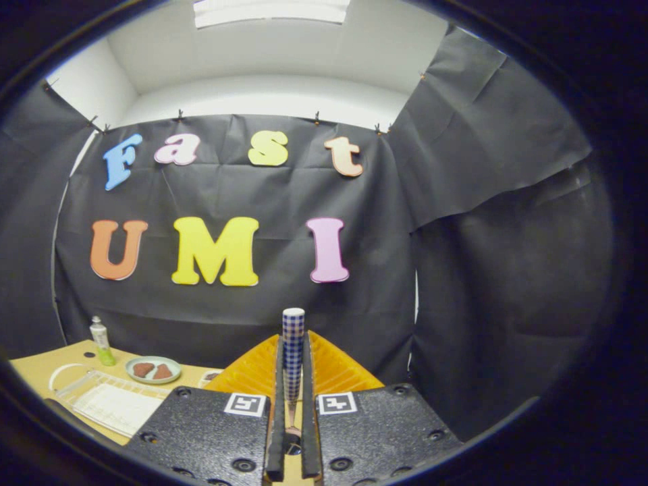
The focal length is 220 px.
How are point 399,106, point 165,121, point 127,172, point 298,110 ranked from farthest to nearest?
point 399,106 → point 298,110 → point 165,121 → point 127,172

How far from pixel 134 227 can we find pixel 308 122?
1109mm

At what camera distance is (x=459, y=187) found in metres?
0.68

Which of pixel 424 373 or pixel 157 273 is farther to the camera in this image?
pixel 424 373

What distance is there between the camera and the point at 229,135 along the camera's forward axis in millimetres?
904

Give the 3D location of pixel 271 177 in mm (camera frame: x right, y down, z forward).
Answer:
(-230, -346, 928)

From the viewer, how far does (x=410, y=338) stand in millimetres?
922

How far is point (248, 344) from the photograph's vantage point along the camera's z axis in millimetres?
722

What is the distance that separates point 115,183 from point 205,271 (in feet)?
2.34

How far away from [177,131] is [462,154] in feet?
4.37

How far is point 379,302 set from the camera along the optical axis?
0.93 metres

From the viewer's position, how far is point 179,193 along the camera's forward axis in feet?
2.51

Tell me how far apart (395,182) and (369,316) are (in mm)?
787

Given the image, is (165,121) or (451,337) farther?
(165,121)

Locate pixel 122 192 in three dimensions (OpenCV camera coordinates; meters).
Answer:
(-0.914, -0.285, 0.647)

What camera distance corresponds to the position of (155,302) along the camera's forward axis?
0.64 m

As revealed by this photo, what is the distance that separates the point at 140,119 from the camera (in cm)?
74.0

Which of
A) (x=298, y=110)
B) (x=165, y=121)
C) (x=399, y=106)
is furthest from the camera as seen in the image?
(x=399, y=106)

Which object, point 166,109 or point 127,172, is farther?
point 166,109

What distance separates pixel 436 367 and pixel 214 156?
1.51 meters

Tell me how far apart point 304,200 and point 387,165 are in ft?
1.83

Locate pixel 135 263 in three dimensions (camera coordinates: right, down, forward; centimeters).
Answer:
(-76.2, 9.3, 63.4)

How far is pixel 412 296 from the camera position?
0.96 meters
